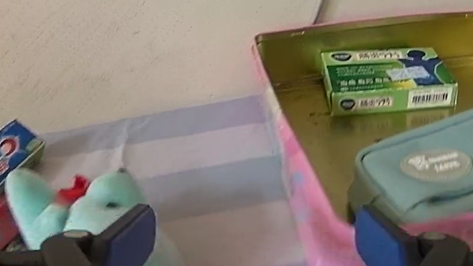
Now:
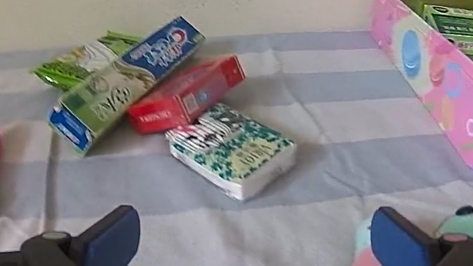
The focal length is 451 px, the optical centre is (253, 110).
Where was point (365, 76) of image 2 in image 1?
[225, 172]
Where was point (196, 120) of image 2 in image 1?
out of view
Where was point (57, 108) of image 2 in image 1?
out of view
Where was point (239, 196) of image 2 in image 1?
out of view
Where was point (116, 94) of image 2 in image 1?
out of view
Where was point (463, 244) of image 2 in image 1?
on the gripper
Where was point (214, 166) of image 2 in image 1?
out of view
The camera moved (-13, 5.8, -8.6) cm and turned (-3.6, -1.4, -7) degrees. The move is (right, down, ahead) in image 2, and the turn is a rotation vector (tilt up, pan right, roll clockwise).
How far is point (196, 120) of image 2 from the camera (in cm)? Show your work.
Same point in image 1: out of view, so can't triangulate
Depth by eye ≈ 32.3 cm
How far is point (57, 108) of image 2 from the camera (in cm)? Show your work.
Same point in image 1: out of view, so can't triangulate
Depth by eye ≈ 30.2 cm
